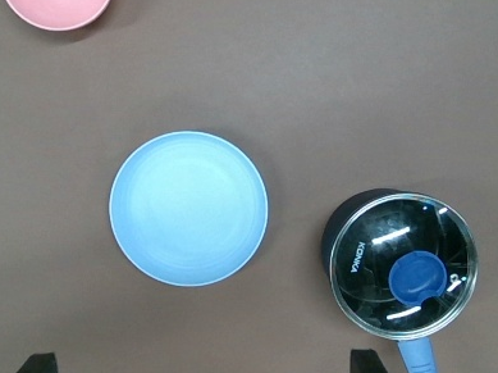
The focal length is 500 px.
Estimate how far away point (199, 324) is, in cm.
66.0
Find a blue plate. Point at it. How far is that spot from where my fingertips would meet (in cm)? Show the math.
Where the fingertips would meet: pixel (204, 360), depth: about 16.4 cm
Blue plate: pixel (187, 200), depth: about 63.5 cm
Forward = object depth - fingertip depth = 63.5 - 16.4 = 47.1 cm
Right of the fingertips: about -5.3 cm
Down from the fingertips: about -3.4 cm
Total distance = sqrt(forward^2 + right^2 + down^2) = sqrt(47.1^2 + (-5.3)^2 + (-3.4)^2) = 47.5 cm
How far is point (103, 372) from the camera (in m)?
0.665
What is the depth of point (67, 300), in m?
0.658
